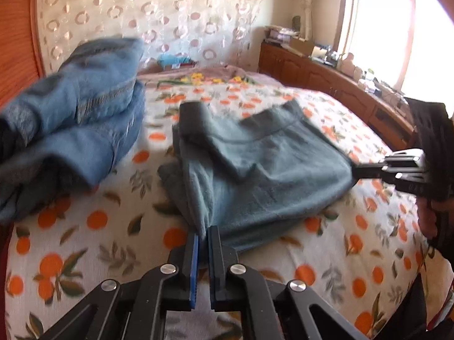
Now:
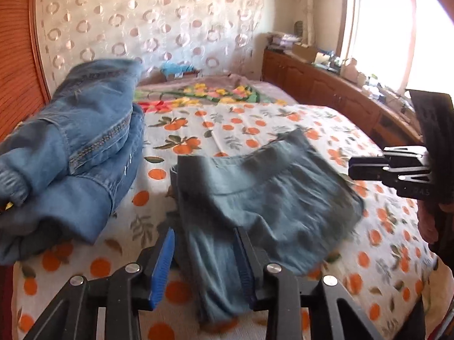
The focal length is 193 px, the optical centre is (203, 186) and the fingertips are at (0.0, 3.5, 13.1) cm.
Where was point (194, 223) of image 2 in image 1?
[194, 158]
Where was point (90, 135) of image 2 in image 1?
[99, 89]
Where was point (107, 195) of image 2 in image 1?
[110, 147]
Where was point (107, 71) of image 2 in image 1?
[112, 46]
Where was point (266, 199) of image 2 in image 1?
[262, 152]
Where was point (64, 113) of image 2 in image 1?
[75, 71]
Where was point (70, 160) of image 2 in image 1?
[79, 108]
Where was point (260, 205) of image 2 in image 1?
[257, 156]
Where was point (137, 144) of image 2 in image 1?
[139, 111]
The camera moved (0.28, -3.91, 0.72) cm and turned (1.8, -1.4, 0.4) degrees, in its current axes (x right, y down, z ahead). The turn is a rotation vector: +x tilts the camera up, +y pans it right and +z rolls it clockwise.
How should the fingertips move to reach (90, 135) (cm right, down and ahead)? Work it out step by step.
In image 1: (99, 89)
Lens distortion: too large to triangulate
Depth by eye ≈ 13.3 cm
Right of the camera ≈ -9.1 cm
Down from the camera ≈ -4.1 cm
Offset = (right, down, depth) - fingertips = (-9.1, -4.1, 13.3) - (0.0, 3.5, 13.1) = (-9.1, -7.6, 0.2) cm
Between the fingers? no
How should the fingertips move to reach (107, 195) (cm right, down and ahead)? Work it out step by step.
In image 1: (110, 147)
Lens distortion: too large to triangulate
Depth by eye ≈ 15.3 cm
Right of the camera ≈ -8.3 cm
Down from the camera ≈ 0.9 cm
Offset = (right, down, depth) - fingertips = (-8.3, 0.9, 15.3) - (0.0, 3.5, 13.1) = (-8.3, -2.6, 2.2) cm
Between the fingers? no
